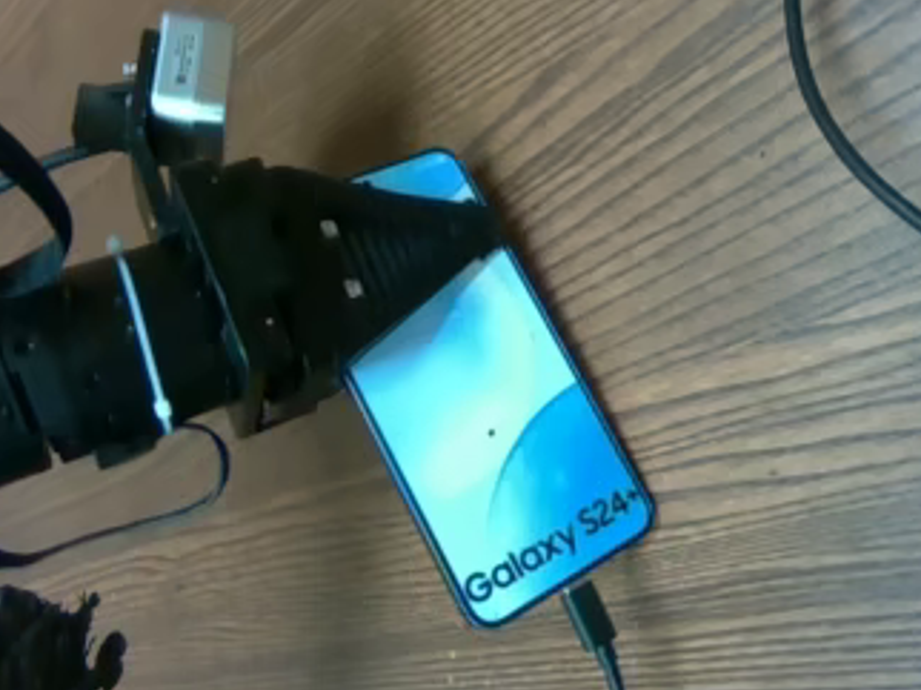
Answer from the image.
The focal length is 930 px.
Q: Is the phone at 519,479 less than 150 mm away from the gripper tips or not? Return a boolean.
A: False
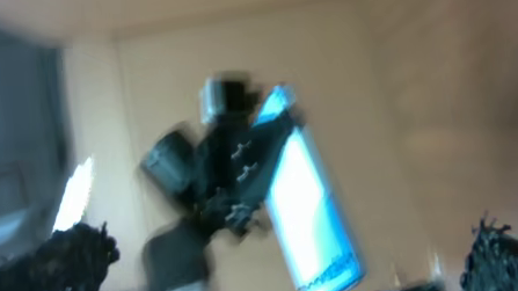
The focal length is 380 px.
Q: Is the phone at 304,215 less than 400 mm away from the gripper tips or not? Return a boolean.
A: True
